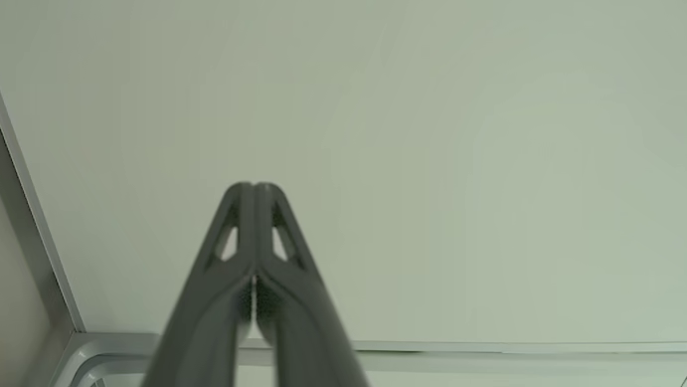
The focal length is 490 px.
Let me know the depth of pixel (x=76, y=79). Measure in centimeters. About 55.8 cm.
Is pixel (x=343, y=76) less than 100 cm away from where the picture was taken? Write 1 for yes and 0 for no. 1
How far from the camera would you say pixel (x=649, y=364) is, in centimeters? About 88.5 cm.
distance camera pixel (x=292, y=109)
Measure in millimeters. About 609 mm.
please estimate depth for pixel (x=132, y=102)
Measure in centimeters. About 58.4 cm.
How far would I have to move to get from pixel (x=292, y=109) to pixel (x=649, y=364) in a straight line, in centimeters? About 71.4 cm.
